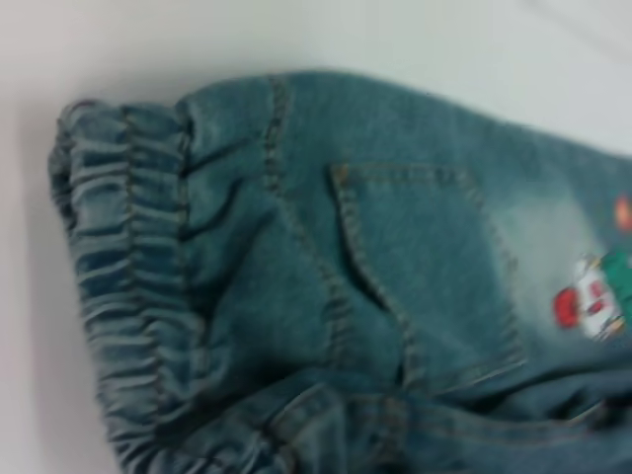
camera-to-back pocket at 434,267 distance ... 11.8 in
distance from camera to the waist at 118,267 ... 7.5 in
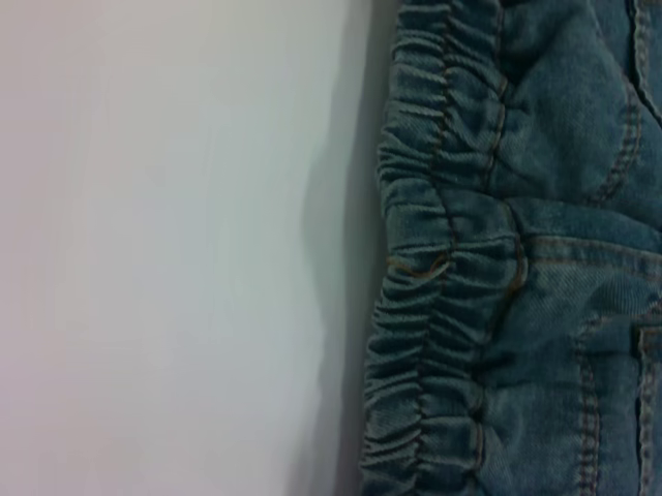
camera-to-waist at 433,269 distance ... 7.4 in
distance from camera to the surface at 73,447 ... 5.9 in
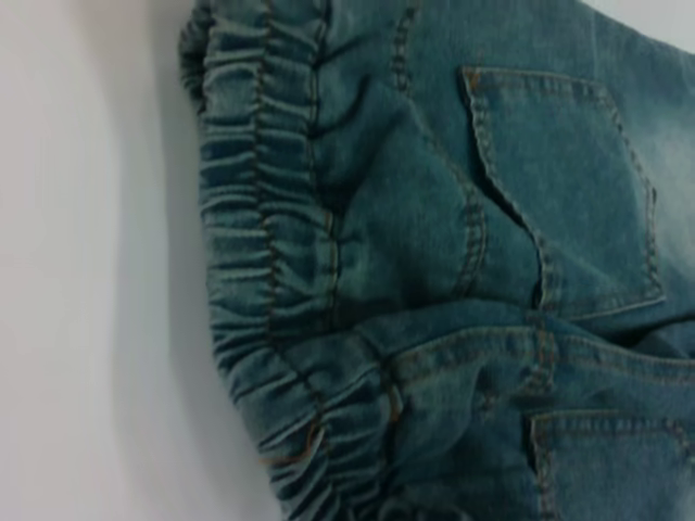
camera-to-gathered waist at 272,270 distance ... 7.7 in
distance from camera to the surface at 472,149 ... 10.4 in
